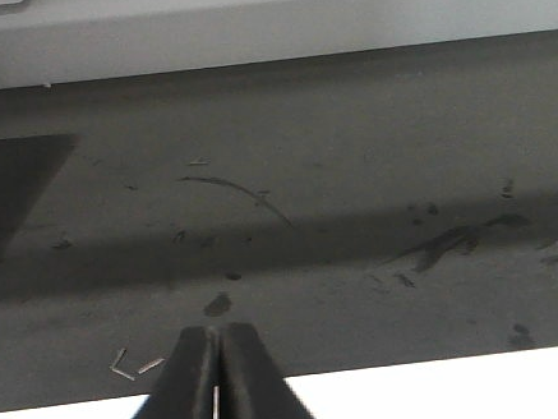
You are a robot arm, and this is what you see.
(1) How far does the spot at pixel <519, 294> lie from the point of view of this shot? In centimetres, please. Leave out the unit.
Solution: 44.5
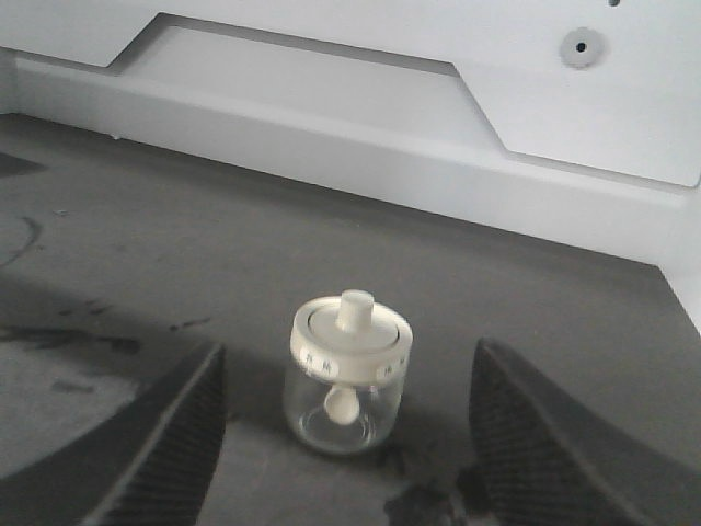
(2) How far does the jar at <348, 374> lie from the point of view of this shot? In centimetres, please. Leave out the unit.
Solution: 33.0
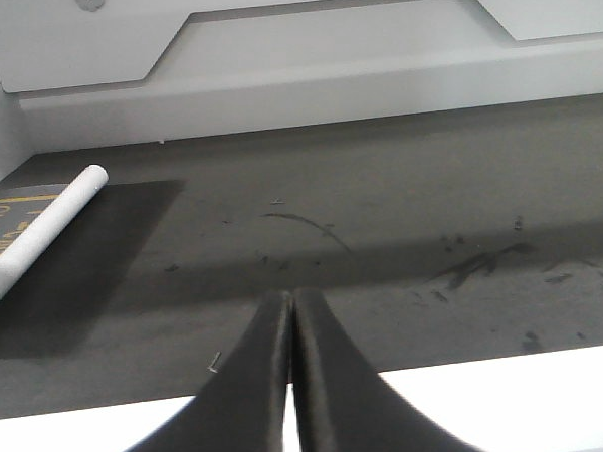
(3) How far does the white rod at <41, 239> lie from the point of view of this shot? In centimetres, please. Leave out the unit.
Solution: 58.2
